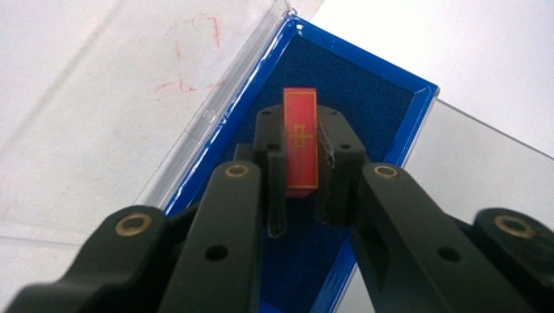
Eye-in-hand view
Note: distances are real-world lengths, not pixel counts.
How far is the point at <258, 181> located from the point at <367, 176>? A rough figure will do. 30 millimetres.
Distance, the small red block at <301, 138> to the point at <519, 94>? A rough figure will do. 134 millimetres.
Tell me whether the shallow blue-lined case at <366, 91> is closer to the camera than the point at <480, 31>. Yes.
I'd like the distance from the camera to the small red block at <301, 138>. A rough figure will do. 103 millimetres.
If you stretched a string from the shallow blue-lined case at <366, 91> straight to the point at <409, 213>, how long would it be? A rough figure will do. 86 millimetres.
